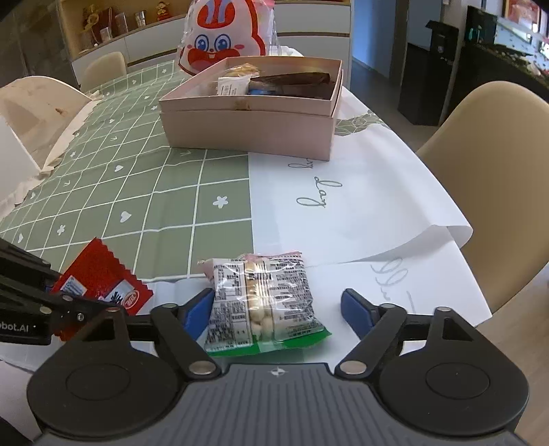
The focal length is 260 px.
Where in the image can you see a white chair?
[38, 110]

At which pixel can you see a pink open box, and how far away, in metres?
(250, 127), 0.252 metres

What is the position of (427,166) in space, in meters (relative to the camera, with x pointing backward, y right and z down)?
(-0.565, 0.385, -0.169)

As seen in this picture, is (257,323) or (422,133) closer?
(257,323)

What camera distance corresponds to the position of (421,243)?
0.17m

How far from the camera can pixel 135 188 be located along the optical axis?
0.25 m

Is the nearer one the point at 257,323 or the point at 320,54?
the point at 257,323

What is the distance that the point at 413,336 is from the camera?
78 millimetres

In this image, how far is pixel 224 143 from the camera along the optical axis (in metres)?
0.28

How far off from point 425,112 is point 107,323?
8.197 feet

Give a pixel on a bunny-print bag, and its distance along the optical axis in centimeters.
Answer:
[223, 38], 37.1 centimeters

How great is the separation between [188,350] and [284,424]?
1.47 inches

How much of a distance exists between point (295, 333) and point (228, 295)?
0.144ft

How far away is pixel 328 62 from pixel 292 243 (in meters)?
0.32

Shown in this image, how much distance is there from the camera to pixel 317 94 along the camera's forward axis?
318 millimetres

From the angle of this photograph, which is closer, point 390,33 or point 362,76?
point 390,33

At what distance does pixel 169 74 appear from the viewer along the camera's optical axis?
57.0 cm

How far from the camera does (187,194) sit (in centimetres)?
23.6

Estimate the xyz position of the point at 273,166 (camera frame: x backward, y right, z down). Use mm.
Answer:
(-256, -5, -67)

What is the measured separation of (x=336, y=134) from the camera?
297 mm
